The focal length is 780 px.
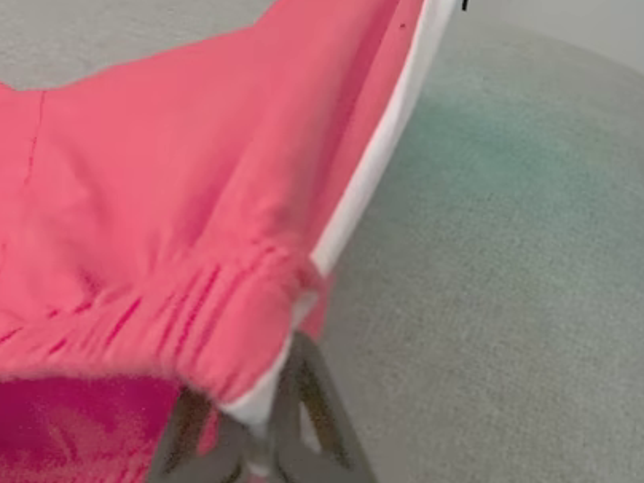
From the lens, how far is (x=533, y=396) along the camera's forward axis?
26.8 cm

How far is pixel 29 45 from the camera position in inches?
15.29

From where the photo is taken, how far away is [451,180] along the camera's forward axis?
0.353 m

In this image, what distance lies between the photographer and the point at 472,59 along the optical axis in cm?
46.2

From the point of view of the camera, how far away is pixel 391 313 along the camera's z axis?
0.276 metres

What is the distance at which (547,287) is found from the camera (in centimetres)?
31.5

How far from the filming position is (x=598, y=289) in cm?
32.3

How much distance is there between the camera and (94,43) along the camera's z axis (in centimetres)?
39.6

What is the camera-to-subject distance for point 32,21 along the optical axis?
41.2 cm
